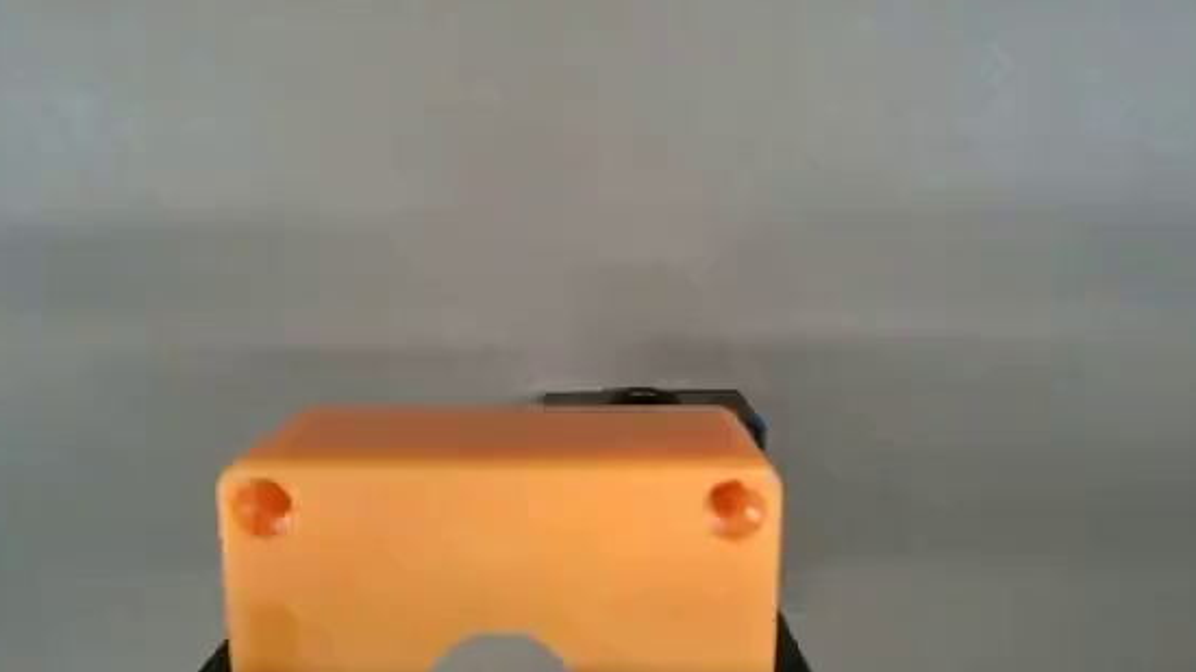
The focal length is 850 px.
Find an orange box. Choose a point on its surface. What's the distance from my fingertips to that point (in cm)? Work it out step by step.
Where the fingertips would meet: at (522, 629), depth: about 15.6 cm
Orange box: at (385, 533), depth: about 11.5 cm
Ahead = object depth - fingertip depth = 11.5 - 15.6 = -4.1 cm
Right of the fingertips: about -1.6 cm
Down from the fingertips: about -2.6 cm
Distance = sqrt(ahead^2 + right^2 + down^2) = sqrt((-4.1)^2 + (-1.6)^2 + (-2.6)^2) = 5.1 cm
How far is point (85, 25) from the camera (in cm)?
26.5
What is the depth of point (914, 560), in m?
0.298
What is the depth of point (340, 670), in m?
0.117
